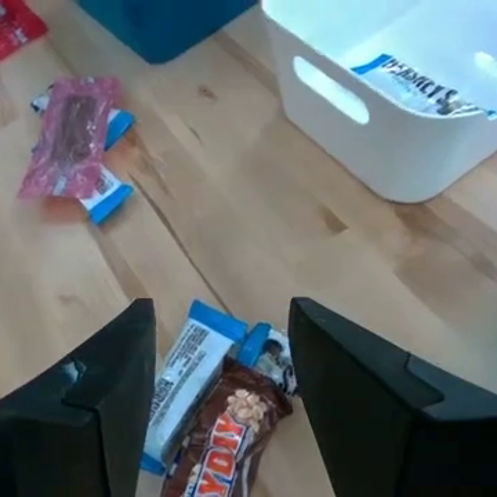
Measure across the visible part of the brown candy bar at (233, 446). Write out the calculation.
Real size ≈ 3.3 cm
Edge pixels: (195, 427), (259, 459)
Size in pixels = √((259 - 195)² + (459 - 427)²) = 72 px
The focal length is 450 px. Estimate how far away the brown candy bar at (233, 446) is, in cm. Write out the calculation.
Distance from the camera = focal length × real size / size in pixels = 450 × 3.3 / 72 = 20.6 cm
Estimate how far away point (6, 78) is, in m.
0.401
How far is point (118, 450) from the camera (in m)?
0.068
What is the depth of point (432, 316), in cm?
23.0
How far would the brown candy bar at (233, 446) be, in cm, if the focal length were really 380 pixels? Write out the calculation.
Distance from the camera = focal length × real size / size in pixels = 380 × 3.3 / 72 = 17.4 cm
